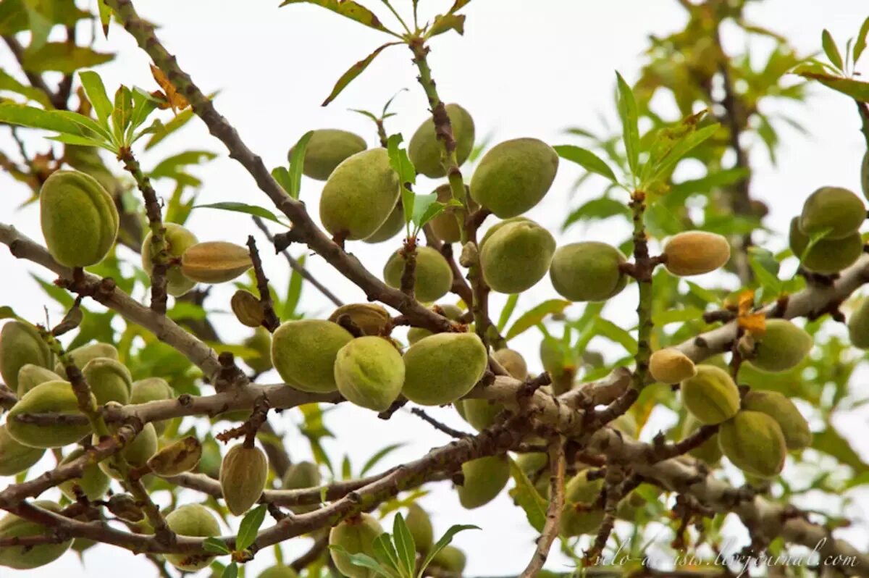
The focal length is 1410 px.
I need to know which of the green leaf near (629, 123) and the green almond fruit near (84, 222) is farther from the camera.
The green leaf.
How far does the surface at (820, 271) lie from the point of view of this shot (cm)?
Roughly 64.6 cm.
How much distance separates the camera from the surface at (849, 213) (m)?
0.620 m.
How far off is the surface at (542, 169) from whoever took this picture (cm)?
Estimated at 54.6 cm.
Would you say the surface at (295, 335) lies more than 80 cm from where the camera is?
no
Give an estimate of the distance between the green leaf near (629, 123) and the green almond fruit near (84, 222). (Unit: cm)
Approximately 23.8 cm.
